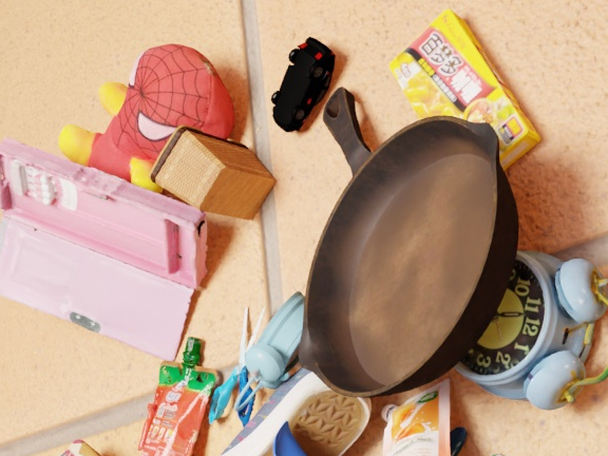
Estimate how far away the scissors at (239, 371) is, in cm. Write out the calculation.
Edges: (264, 308), (241, 424)
Physical span across the line of sight ≈ 11.1 cm
Apparent span = √((264 - 241)² + (424 - 308)²) = 118 px
Focal length ≈ 970 px
Distance = focal length · physical span / apparent span = 970 · 11.1 / 118 = 91.2 cm
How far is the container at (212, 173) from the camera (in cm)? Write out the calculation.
Edges: (164, 147), (265, 200)
Physical span across the line of sight ≈ 11.0 cm
Apparent span = √((265 - 164)² + (200 - 147)²) = 114 px
Distance = focal length · physical span / apparent span = 970 · 11.0 / 114 = 93.6 cm
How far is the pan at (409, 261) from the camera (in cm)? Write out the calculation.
Edges: (346, 88), (346, 394)
Physical span across the line of sight ≈ 25.2 cm
Apparent span = 394 - 88 = 306 px
Distance = focal length · physical span / apparent span = 970 · 25.2 / 306 = 79.9 cm
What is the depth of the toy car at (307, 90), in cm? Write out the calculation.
Edges: (320, 42), (284, 131)
Physical span across the line of sight ≈ 9.2 cm
Apparent span = √((320 - 284)² + (131 - 42)²) = 96 px
Distance = focal length · physical span / apparent span = 970 · 9.2 / 96 = 93.0 cm
